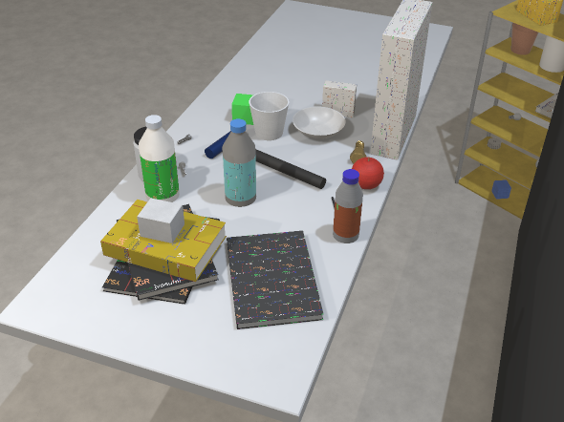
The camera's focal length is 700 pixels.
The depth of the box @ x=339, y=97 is 164 cm.
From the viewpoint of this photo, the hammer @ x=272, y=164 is 149 cm away.
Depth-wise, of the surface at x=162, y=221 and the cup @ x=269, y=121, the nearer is the surface at x=162, y=221.
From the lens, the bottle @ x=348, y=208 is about 127 cm away.
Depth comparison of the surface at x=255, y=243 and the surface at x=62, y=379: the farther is the surface at x=62, y=379.
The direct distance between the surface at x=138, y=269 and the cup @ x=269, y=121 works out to 49 cm.
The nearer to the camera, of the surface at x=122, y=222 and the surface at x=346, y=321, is the surface at x=122, y=222.
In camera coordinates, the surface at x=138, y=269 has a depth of 124 cm.
